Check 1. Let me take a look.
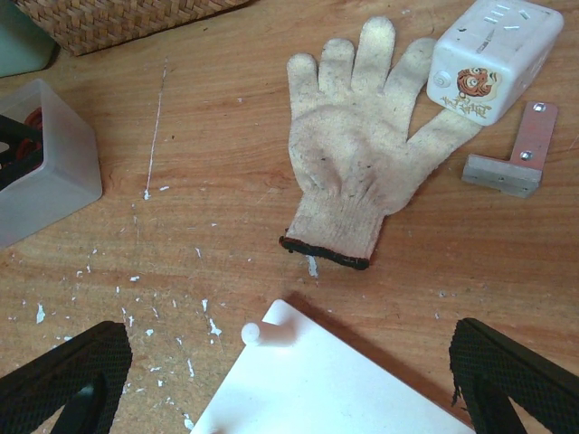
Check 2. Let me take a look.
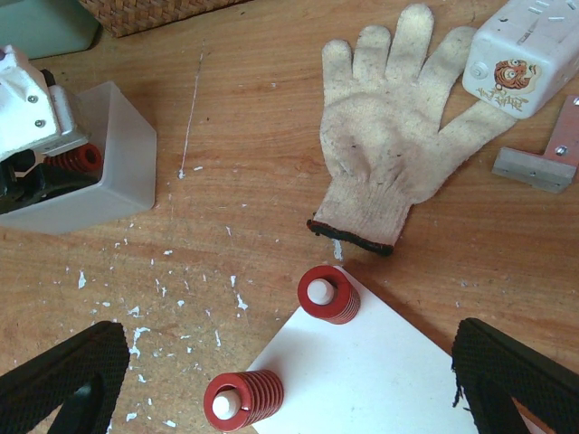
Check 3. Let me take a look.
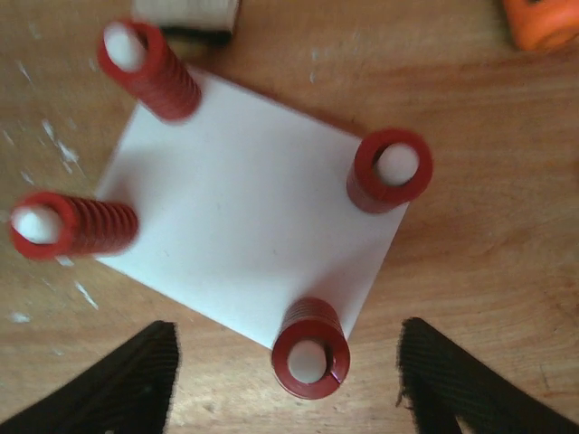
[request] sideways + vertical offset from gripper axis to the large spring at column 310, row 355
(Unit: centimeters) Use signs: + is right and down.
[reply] (0.7, 2.9)
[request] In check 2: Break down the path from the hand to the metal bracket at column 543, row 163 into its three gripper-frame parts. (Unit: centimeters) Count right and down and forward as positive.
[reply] (16.3, -0.1, 14.9)
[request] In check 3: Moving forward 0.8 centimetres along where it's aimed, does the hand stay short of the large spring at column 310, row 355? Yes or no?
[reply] yes
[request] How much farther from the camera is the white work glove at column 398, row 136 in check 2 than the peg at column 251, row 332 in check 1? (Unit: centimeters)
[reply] 9.7
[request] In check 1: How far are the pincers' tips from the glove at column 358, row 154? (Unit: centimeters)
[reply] 20.1
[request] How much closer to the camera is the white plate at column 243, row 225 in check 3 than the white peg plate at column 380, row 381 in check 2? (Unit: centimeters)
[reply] 2.9
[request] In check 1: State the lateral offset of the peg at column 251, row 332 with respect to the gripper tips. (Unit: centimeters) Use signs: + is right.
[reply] -2.0
